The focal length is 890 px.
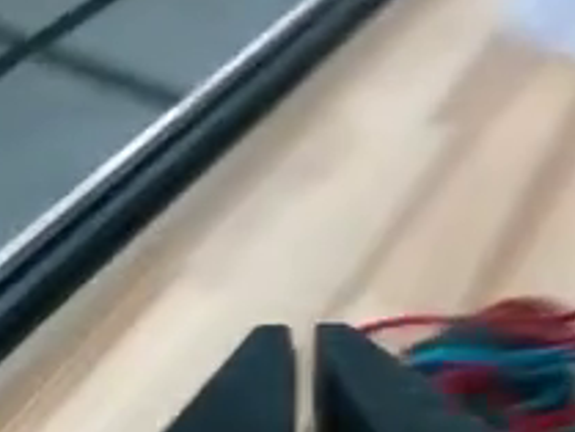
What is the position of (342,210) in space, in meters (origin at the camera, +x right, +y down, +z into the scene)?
(0.023, -0.002, 0.386)

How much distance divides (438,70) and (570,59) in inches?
2.72

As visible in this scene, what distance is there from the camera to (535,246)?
367mm

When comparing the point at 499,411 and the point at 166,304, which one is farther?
the point at 166,304

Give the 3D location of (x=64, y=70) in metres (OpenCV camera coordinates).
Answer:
(-0.518, -0.338, 2.037)

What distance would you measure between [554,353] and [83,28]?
2033mm

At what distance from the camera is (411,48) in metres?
0.48

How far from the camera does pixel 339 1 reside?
0.50 metres

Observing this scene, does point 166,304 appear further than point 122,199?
No

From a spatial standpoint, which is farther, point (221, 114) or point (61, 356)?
point (221, 114)

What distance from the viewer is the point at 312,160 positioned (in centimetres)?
41.1

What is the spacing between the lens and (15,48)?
6.955 ft

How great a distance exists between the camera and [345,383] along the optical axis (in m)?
0.09

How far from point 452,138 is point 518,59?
8.0cm

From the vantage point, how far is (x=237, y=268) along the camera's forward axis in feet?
1.19

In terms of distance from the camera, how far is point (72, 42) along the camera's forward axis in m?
2.13

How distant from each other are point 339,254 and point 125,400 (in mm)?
107

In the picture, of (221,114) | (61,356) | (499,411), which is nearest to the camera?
(499,411)

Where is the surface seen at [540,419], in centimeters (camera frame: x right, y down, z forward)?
(7.9, 6.4, 28.7)

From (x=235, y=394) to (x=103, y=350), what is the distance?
0.845 feet

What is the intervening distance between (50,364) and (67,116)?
1.65 m

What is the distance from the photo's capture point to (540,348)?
30.0 centimetres

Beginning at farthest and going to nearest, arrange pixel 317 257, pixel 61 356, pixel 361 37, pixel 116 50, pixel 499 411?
pixel 116 50
pixel 361 37
pixel 317 257
pixel 61 356
pixel 499 411
